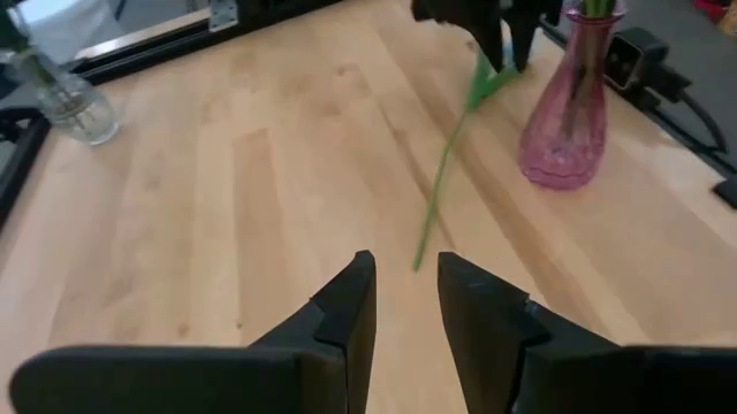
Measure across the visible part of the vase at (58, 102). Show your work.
True span ≈ 6.6 cm
Edges: (48, 118), (76, 76)
Span in the image = √((76 − 48)² + (118 − 76)²) = 50 px
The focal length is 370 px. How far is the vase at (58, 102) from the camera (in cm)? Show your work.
Depth = focal length × true span / span in the image = 370 × 6.6 / 50 = 48.8 cm
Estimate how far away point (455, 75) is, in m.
0.460
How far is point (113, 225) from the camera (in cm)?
41.4
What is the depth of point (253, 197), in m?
0.398
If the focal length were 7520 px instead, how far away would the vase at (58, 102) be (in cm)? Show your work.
Depth = focal length × true span / span in the image = 7520 × 6.6 / 50 = 992.6 cm
